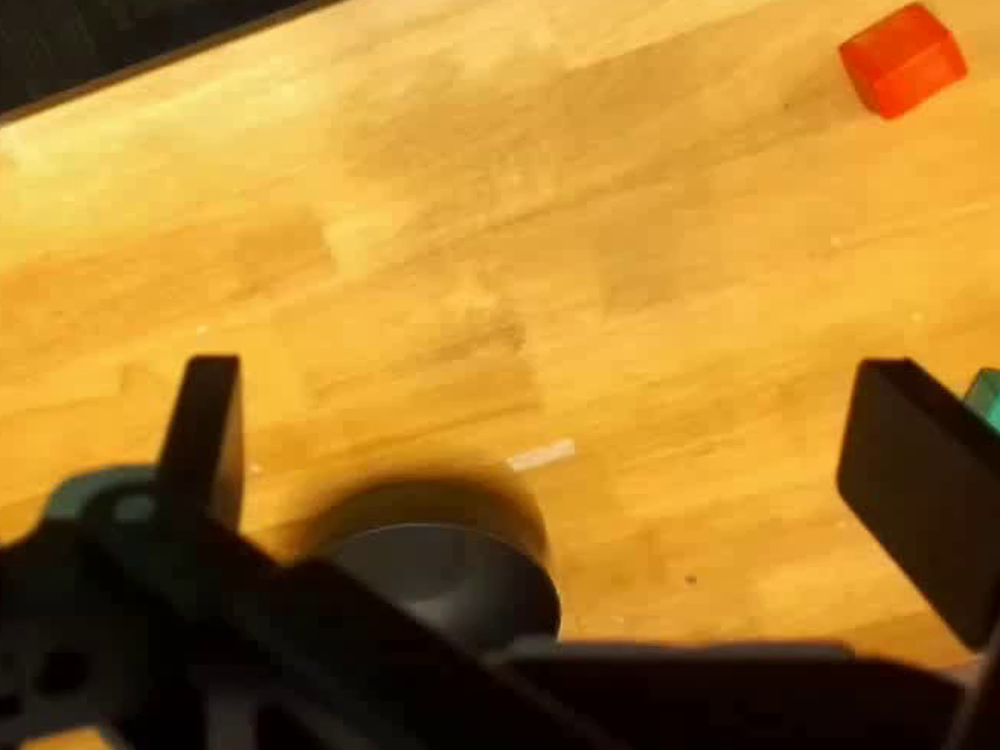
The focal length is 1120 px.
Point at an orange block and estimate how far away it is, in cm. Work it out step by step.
Location: (901, 57)
Endpoints: (880, 22), (925, 98)
Span in the image = sqrt((925 - 880)**2 + (98 - 22)**2) = 88 px
Actual span ~ 4.3 cm
Depth = focal length * actual span / span in the image = 1120 * 4.3 / 88 = 54.7 cm
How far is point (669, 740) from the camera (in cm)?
8.6
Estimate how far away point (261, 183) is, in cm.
58.9
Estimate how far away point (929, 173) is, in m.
0.595
